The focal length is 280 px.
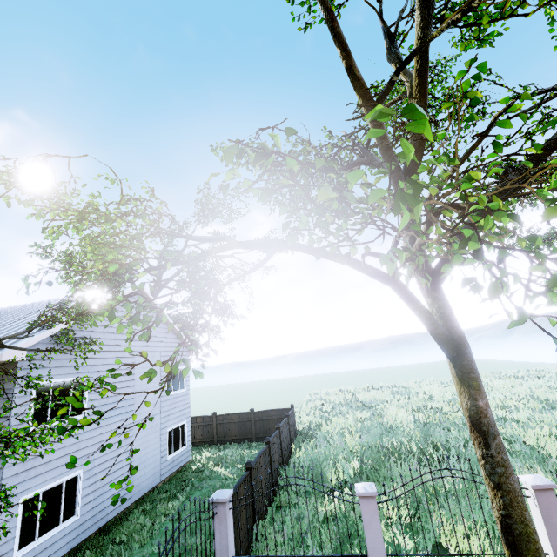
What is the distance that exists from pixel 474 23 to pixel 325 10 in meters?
2.58

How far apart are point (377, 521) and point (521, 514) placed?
2518 millimetres

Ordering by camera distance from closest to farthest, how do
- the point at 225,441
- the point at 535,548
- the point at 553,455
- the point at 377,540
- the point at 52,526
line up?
1. the point at 535,548
2. the point at 377,540
3. the point at 52,526
4. the point at 553,455
5. the point at 225,441

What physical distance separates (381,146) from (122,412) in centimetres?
1334

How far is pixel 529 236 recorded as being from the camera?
7.79 feet

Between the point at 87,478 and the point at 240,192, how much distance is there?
1239cm

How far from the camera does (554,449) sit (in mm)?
11719

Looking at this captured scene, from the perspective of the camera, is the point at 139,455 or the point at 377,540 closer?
the point at 377,540

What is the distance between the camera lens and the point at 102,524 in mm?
9844

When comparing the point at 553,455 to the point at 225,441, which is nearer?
the point at 553,455

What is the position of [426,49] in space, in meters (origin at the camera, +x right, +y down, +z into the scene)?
(2.96, -4.57, 5.55)

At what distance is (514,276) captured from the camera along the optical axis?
275cm

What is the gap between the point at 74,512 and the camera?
355 inches

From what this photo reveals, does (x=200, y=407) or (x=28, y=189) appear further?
(x=200, y=407)

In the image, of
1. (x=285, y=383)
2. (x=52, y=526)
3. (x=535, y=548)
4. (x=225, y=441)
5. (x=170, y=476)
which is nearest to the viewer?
(x=535, y=548)

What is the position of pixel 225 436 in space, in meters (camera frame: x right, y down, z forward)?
(-3.54, 10.63, 18.75)

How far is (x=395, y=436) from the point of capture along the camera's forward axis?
15.0 meters

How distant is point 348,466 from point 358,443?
6.99 feet

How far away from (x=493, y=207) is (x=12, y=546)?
12488mm

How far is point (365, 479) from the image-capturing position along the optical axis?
37.7 feet

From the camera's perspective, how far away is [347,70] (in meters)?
5.82

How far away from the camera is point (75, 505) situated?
29.8ft

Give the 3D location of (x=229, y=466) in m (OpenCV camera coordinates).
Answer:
(-2.57, 9.83, 14.53)
